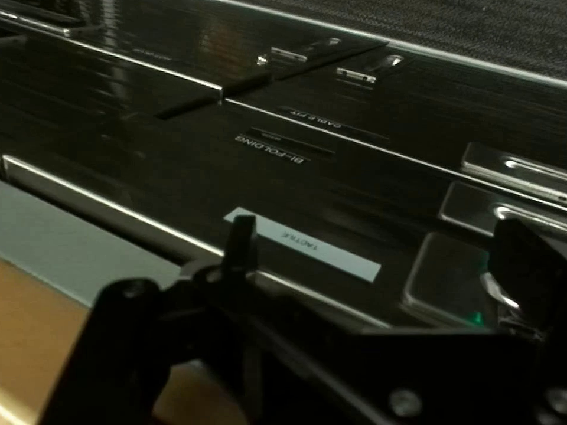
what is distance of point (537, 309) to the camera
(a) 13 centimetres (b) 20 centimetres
a
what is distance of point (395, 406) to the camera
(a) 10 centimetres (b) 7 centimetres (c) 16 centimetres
b
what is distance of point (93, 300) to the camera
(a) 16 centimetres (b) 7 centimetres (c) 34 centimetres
a
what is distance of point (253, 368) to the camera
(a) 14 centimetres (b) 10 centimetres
b
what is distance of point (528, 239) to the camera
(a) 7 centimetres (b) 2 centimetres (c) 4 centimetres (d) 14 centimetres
d
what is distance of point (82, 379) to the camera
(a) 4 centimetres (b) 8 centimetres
b
